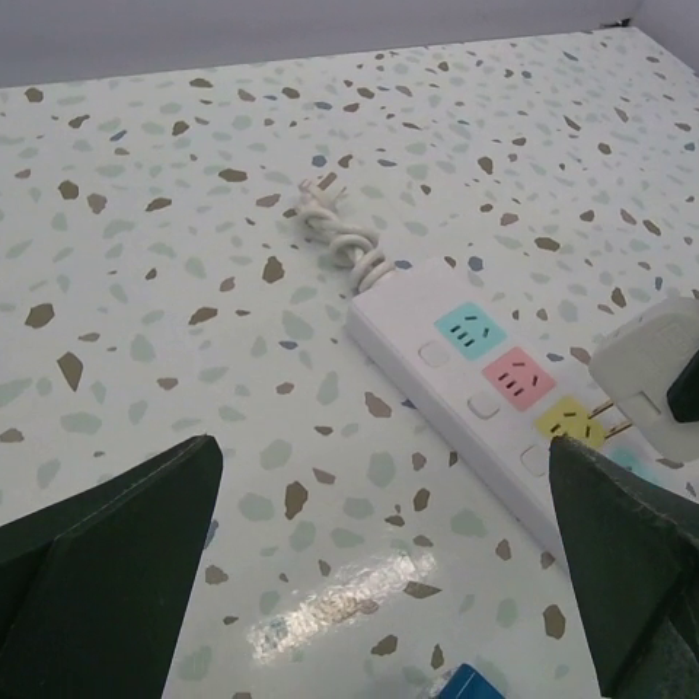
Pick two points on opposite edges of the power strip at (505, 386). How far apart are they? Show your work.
True size: about 7.7 cm
Edges: (447, 440), (540, 356)
Apparent size = sqrt((540 - 447)^2 + (440 - 356)^2) = 125 px
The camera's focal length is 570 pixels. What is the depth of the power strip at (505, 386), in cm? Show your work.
Distance = focal length * true size / apparent size = 570 * 7.7 / 125 = 35.1 cm
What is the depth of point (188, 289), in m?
0.36
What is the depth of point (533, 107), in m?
0.58
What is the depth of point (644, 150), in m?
0.57
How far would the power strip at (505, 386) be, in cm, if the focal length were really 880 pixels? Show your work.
Distance = focal length * true size / apparent size = 880 * 7.7 / 125 = 54.2 cm
